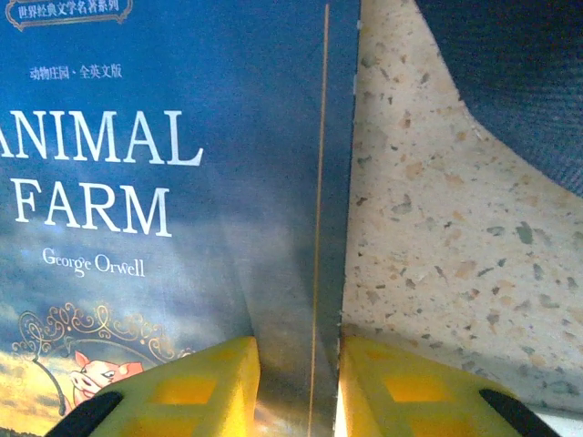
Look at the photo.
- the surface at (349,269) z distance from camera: 0.093 m.
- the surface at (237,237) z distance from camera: 0.090 m.
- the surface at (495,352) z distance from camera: 0.086 m.
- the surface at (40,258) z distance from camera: 0.106 m.
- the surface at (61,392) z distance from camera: 0.116 m.
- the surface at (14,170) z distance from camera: 0.102 m.
